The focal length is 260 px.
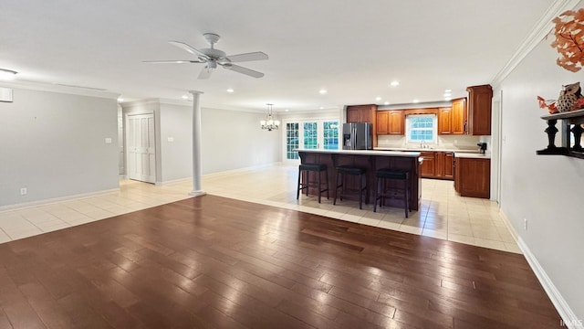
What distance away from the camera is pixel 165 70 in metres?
4.23

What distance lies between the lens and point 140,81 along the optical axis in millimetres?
5027

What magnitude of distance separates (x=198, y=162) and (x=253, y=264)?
13.6ft

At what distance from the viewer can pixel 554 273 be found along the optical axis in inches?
84.8

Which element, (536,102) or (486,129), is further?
(486,129)

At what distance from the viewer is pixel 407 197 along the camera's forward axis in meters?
4.44

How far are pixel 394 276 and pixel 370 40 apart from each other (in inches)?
98.3

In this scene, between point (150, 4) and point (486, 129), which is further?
point (486, 129)

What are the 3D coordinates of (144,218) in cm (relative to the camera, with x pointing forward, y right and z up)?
(442, -248, -91)

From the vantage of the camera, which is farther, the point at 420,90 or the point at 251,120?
the point at 251,120

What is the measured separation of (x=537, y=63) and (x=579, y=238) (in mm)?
1850

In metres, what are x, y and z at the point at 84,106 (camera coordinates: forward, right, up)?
(5.88, -4.66, 1.30)

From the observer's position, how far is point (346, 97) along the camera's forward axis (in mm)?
7086

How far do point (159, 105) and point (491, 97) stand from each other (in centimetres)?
793

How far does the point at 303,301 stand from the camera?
2168 mm

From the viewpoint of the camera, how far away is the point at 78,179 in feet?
19.2

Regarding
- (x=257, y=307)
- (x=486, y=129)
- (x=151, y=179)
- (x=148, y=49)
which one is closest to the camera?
(x=257, y=307)

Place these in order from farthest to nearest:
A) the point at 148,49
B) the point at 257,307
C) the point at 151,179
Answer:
the point at 151,179 → the point at 148,49 → the point at 257,307

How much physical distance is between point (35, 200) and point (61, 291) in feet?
14.0

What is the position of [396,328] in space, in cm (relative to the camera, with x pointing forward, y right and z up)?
(184, 73, -115)

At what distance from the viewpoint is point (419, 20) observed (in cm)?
244

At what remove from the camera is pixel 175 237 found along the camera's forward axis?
141 inches

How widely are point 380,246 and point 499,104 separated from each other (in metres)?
3.92
